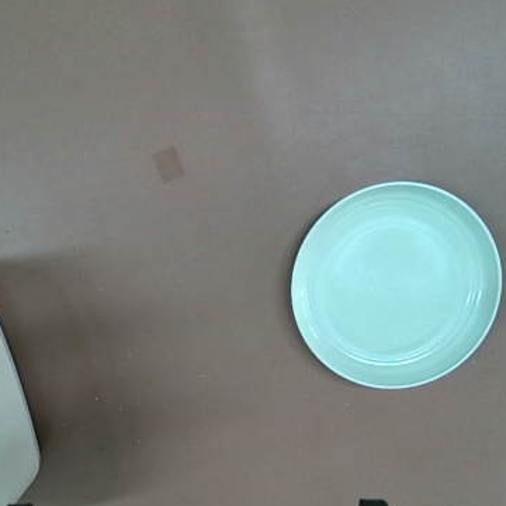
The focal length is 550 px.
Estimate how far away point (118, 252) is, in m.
0.541
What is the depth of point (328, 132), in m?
0.512
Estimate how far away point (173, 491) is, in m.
0.591
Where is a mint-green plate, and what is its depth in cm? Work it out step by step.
Pixel: (397, 270)
Edges: (321, 360), (472, 209)
Size in pixels = √((472 − 321)² + (360 − 209)²) = 214 px
Real size ≈ 19.9 cm
Depth = focal length × real size / size in pixels = 550 × 19.9 / 214 = 51.1 cm
